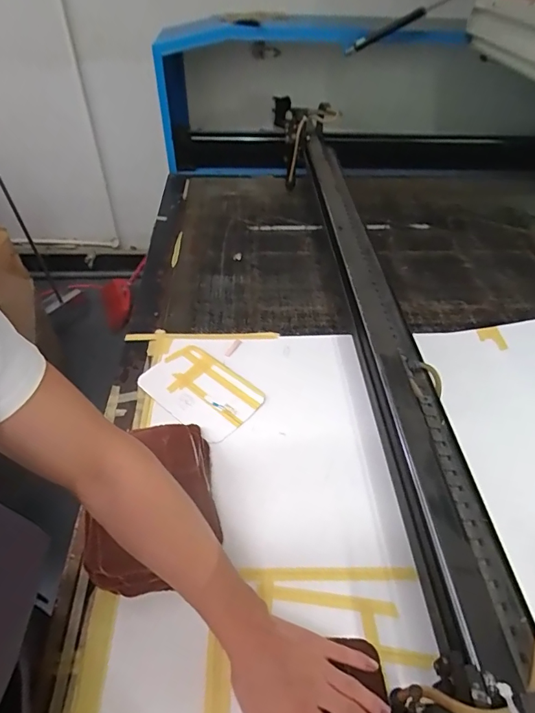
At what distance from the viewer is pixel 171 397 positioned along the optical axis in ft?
2.353

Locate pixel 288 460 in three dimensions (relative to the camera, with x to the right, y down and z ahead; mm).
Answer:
(31, 155, 650)

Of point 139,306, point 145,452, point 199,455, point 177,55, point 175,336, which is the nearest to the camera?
point 145,452

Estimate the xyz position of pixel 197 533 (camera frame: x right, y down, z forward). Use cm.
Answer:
(-6.7, 17.2, 42.3)

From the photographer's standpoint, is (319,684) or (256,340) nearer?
(319,684)

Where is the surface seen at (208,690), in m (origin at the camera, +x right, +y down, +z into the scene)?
(-0.062, 0.348, 0.454)

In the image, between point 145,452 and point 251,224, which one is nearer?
point 145,452

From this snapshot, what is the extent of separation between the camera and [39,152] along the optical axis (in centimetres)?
172.5

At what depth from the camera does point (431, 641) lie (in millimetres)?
480

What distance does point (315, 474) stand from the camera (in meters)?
0.636

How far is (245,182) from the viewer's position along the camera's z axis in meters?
1.237

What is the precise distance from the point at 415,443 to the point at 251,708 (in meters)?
0.319

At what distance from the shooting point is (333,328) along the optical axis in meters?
0.847

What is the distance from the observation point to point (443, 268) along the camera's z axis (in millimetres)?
975

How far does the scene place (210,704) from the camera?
0.447 meters

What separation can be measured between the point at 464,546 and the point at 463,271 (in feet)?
2.335

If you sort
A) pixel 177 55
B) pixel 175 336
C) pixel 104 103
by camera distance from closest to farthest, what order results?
pixel 175 336, pixel 177 55, pixel 104 103

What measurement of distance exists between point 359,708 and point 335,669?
3.7cm

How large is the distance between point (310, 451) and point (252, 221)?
65.6 cm

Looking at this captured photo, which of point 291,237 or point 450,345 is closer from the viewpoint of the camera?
point 450,345

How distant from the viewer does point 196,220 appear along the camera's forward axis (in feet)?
3.656

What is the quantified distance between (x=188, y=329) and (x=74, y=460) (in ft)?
1.644

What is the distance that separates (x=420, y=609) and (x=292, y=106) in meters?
1.246
